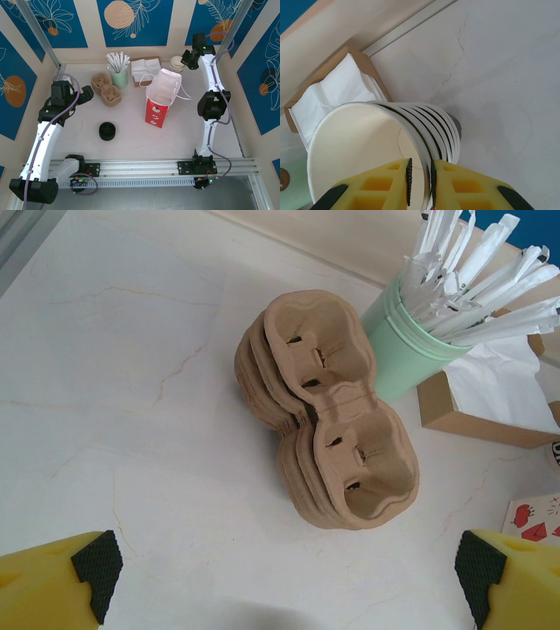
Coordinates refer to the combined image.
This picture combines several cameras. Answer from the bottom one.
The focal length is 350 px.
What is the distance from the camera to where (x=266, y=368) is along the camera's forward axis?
29.5cm

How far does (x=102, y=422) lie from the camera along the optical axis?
0.338 metres

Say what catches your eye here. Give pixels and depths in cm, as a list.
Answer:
- cardboard cup carriers (328, 411): 29.3 cm

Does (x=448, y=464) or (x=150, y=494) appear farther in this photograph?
(x=448, y=464)

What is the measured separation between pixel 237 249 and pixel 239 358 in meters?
0.235

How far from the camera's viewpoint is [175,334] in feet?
1.311

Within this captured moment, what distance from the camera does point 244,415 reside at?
38.9 centimetres

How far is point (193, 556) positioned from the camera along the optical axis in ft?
1.046

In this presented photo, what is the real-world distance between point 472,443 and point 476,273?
0.811ft

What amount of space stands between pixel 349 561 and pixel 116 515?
0.779ft

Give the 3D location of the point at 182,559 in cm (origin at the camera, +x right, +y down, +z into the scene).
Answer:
(-9.0, 12.9, 31.5)

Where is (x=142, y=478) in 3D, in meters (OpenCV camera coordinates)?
(-0.132, 0.057, 0.330)

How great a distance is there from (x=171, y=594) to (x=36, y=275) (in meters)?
0.363

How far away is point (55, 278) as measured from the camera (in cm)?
37.7

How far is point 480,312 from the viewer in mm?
329

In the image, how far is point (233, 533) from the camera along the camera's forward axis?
0.338 metres

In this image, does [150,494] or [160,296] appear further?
[160,296]
